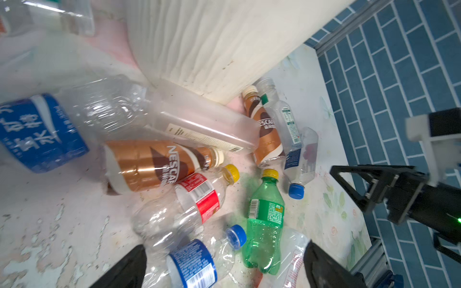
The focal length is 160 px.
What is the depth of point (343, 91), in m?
0.648
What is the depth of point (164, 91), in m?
0.218
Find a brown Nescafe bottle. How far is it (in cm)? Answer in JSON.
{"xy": [144, 164], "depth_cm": 17.9}
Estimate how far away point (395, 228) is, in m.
0.552
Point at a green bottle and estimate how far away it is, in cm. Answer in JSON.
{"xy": [264, 222], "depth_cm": 26.1}
